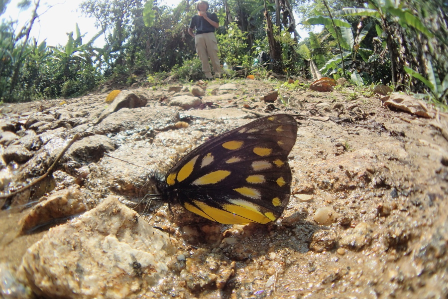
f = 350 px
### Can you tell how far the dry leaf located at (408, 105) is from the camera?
639 mm

